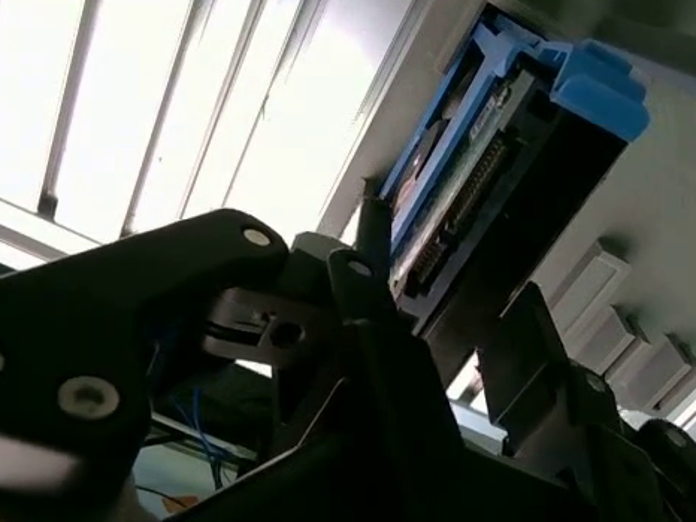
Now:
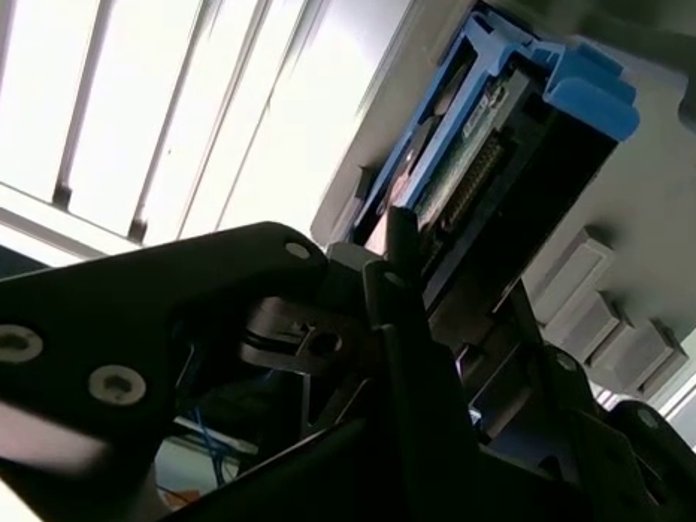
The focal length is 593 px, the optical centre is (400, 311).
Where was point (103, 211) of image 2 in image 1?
[90, 220]
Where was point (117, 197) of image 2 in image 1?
[104, 206]
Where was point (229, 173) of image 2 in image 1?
[223, 182]
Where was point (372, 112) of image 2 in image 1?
[376, 120]
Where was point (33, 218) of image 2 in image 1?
[17, 228]
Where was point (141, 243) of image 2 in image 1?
hidden
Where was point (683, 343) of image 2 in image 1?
out of view
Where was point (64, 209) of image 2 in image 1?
[50, 219]
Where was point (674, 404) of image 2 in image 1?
[688, 418]
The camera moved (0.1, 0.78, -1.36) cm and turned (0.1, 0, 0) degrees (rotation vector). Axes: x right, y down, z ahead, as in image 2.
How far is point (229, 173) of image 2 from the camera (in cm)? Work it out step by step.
Same point in image 1: (223, 182)
Lens distortion: small
Without the rotation = (223, 182) rotated by (-0.1, 0, 0) degrees = (223, 183)
Disparity in y = 183 - 173 = 10 px
Pixels from centre = 183 - 311 = -128 px
Depth = (focal length * move down - pixels from centre * move ahead) / disparity = (593 * 0.78 - (-128) * (-1.36)) / 10 = (462.54 - 174.08) / 10 = 288.46 / 10 = 28.8 cm
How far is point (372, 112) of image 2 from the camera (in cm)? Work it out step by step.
Same point in image 1: (376, 120)
Lens distortion: small
Without the rotation = (376, 120) rotated by (-0.1, 0, 0) degrees = (376, 121)
Disparity in y = 121 - 112 = 9 px, too small to triangulate
Estimated depth ≈ 27.1 cm
